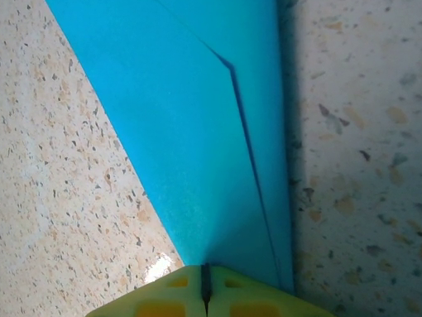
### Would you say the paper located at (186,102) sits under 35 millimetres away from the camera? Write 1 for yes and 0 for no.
0

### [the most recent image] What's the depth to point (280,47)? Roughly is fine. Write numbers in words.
Sixty-seven millimetres.

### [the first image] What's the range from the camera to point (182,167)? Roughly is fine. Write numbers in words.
Eighty-five millimetres.

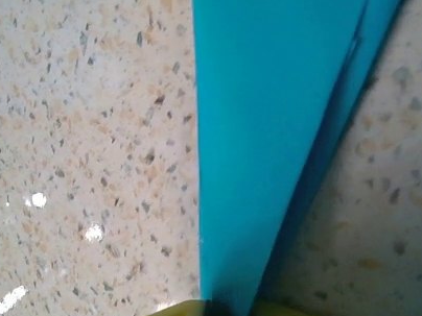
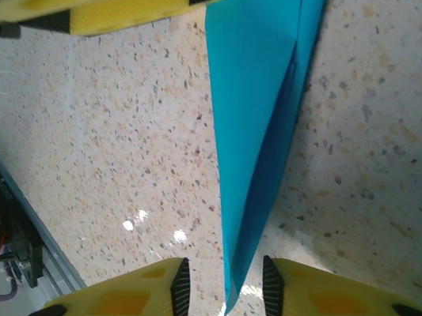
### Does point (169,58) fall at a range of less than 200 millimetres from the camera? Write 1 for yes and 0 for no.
1

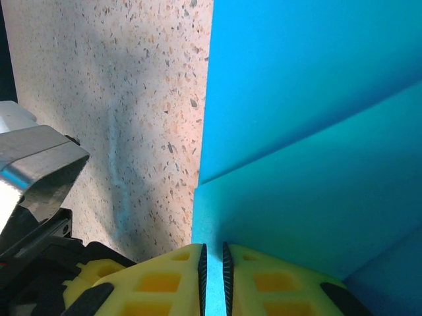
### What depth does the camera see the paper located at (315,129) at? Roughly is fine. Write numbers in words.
Sixty-five millimetres.

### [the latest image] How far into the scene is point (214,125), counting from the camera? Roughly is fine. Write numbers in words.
Ninety-one millimetres.

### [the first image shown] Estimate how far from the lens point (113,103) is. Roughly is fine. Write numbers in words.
Ninety-seven millimetres.

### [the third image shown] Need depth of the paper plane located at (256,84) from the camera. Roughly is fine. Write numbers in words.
Ninety-nine millimetres.

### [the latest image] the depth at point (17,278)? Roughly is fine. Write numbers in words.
One hundred twelve millimetres.

